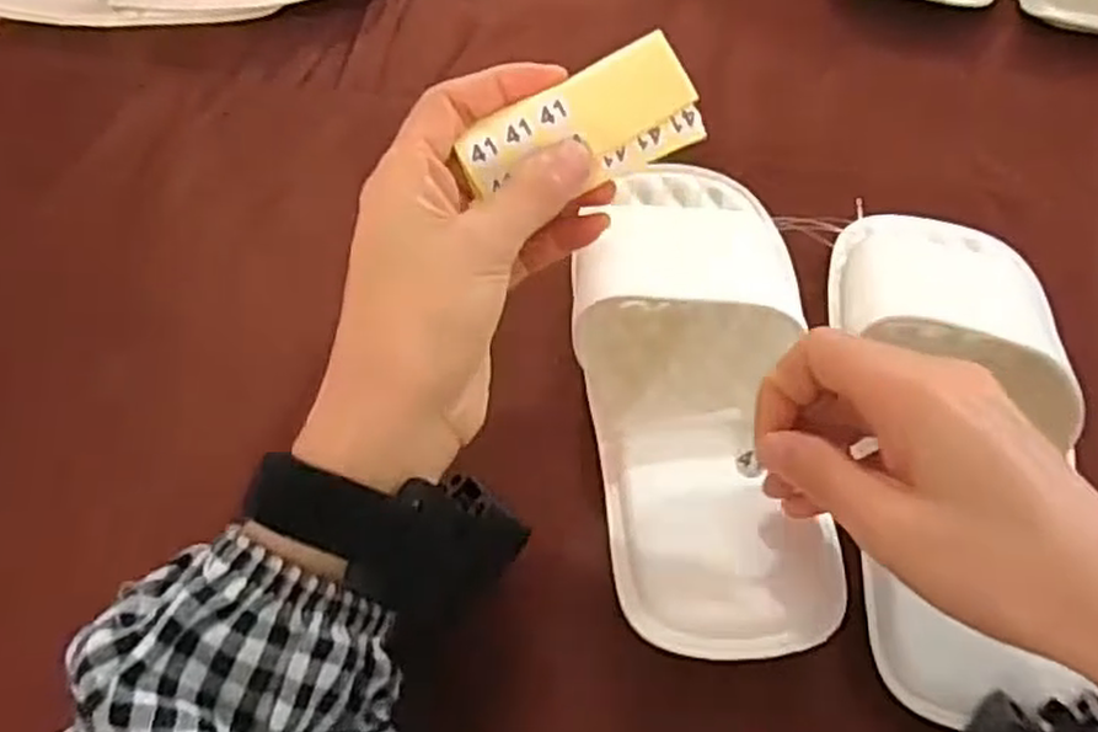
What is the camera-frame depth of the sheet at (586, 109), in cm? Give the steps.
Opposite edges: (466, 191), (691, 80)
Actual size across the line of sight ≈ 9.0 cm
Size in the image = √((691 − 466)² + (191 − 80)²) = 251 px
Focal length ≈ 890 px
Depth = focal length × actual size ÷ size in the image = 890 × 9.0 ÷ 251 = 31.9 cm
